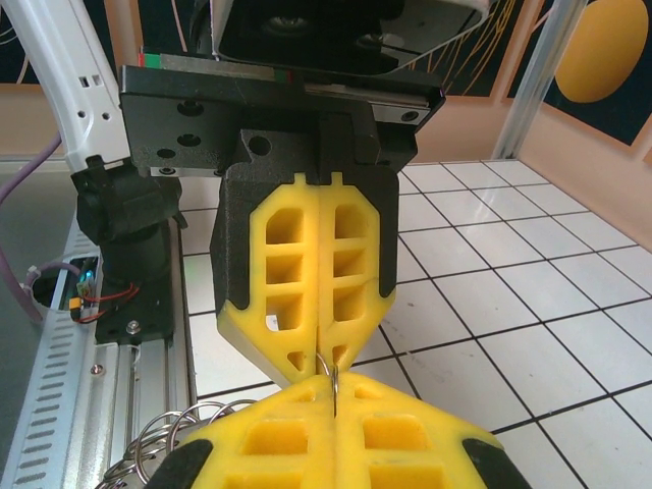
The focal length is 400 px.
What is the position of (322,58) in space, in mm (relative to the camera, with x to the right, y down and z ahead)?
(-1, -51, 107)

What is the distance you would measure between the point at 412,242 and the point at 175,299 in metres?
0.324

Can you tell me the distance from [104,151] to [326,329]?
12.62 inches

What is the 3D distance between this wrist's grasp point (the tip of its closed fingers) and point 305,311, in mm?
28

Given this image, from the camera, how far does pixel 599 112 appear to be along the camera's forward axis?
0.731 metres

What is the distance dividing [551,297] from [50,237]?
63.7 centimetres

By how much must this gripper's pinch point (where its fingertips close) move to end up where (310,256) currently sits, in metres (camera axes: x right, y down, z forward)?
(-0.006, -0.032, 0.021)

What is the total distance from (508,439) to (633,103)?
0.635 m

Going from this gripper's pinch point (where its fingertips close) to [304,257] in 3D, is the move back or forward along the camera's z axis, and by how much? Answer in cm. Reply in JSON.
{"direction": "forward", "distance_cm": 2.1}

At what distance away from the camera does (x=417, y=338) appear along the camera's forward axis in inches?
17.25

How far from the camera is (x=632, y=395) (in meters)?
0.412

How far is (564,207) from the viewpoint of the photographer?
28.37 inches

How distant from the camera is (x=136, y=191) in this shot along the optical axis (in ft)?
1.195

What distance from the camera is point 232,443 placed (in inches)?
2.50

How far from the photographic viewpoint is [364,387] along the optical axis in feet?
0.269

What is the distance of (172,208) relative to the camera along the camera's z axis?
39.7cm

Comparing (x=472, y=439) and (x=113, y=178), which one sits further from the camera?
(x=113, y=178)

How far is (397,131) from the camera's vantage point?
15.5 centimetres

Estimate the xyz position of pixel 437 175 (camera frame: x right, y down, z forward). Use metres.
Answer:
(0.211, -0.138, 0.758)

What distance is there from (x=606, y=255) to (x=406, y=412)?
0.686 meters

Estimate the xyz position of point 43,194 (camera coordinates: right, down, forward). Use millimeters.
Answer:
(-397, -77, 560)

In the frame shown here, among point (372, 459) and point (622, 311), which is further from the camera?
point (622, 311)

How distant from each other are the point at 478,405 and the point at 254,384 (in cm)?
21.3

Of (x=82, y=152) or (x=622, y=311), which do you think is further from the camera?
(x=622, y=311)

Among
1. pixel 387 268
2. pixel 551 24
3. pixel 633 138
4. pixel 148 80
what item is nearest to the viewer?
pixel 148 80

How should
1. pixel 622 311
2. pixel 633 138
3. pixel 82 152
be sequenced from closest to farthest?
pixel 82 152
pixel 622 311
pixel 633 138

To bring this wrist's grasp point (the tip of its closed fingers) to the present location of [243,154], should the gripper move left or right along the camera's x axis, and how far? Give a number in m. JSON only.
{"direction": "left", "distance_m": 0.026}
